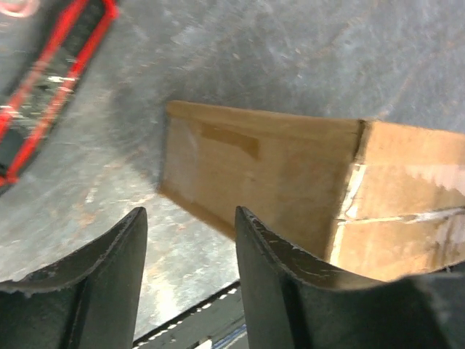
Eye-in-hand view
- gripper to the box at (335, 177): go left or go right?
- Right
